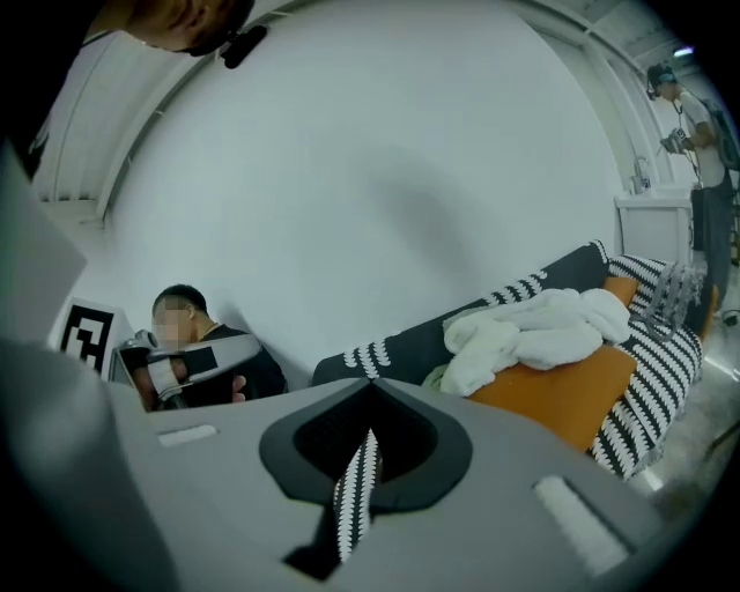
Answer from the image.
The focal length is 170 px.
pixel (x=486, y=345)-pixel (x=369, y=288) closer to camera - pixel (x=486, y=345)
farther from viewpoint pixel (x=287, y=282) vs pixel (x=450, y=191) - pixel (x=287, y=282)
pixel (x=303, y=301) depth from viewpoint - 25.7 inches
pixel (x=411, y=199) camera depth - 21.2 inches
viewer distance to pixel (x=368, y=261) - 23.7 inches
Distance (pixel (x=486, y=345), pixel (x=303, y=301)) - 25.5 inches
